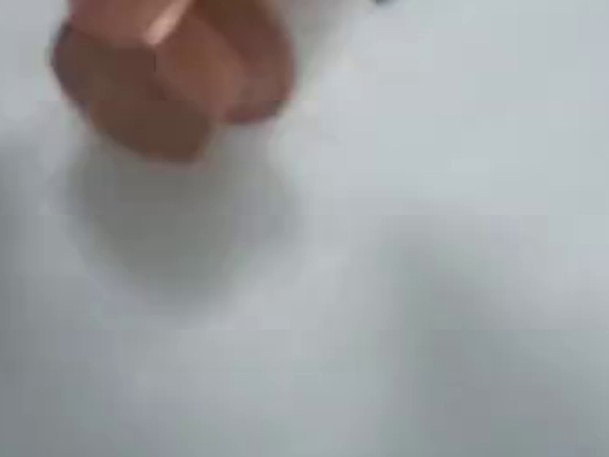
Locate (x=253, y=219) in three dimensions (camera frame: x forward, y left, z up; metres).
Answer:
(0.176, 0.011, 0.002)

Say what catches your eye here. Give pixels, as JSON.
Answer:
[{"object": "copper bolt", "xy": [178, 42]}]

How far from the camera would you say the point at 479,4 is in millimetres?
145

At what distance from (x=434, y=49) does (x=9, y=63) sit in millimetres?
91

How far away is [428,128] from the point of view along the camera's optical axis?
15.7 centimetres

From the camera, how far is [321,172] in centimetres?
16.7

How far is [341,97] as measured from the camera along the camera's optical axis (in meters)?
0.160

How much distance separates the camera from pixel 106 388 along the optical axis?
0.203 meters

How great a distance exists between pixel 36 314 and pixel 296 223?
7.0 cm

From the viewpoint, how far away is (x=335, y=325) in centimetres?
18.0

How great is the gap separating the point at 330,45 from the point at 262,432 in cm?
9.5

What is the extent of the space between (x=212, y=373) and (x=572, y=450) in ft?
0.270

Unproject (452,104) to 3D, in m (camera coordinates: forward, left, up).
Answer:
(0.154, -0.029, 0.024)

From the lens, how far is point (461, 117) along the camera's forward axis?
0.508ft

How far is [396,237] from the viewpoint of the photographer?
168 millimetres
